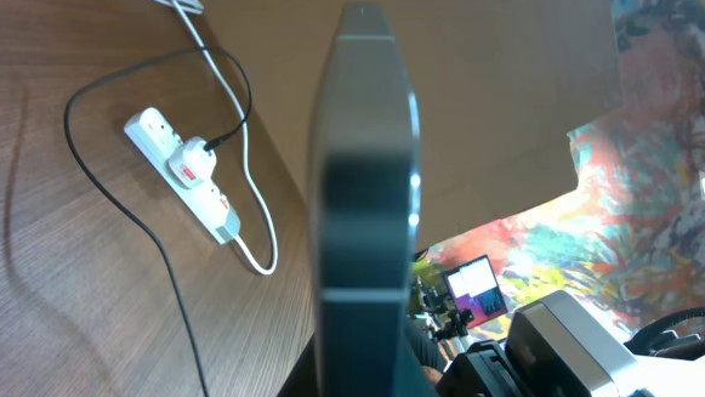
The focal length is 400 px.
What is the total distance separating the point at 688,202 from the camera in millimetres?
2638

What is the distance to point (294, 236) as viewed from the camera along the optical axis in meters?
0.852

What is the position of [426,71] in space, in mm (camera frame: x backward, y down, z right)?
(-853, -275, 160)

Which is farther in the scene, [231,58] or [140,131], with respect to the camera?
[231,58]

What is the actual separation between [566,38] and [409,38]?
0.345 m

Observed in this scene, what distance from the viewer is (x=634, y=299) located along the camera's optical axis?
2814 mm

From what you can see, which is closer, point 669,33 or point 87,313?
point 87,313

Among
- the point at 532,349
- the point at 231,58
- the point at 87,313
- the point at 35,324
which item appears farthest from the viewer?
the point at 231,58

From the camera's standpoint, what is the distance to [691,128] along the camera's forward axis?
252.4 centimetres

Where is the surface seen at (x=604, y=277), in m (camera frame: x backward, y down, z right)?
(-2.760, 0.565, 1.808)

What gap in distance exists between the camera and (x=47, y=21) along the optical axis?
1.402 ft

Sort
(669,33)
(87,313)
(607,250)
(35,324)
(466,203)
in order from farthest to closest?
(607,250) → (669,33) → (466,203) → (87,313) → (35,324)

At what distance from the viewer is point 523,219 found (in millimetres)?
2646

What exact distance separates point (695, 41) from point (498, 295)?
198.8 centimetres

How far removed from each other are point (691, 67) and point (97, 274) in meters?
3.253

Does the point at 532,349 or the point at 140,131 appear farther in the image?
the point at 140,131

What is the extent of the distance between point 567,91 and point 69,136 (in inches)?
36.73

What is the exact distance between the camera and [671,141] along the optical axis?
2.546 m

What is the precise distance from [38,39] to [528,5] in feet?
2.754

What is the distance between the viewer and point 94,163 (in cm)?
41.0

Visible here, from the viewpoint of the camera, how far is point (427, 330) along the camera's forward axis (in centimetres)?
226.4

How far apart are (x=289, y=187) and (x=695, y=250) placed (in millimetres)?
3164

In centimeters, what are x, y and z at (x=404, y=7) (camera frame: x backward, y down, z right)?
(-80.7, -38.9, 10.7)
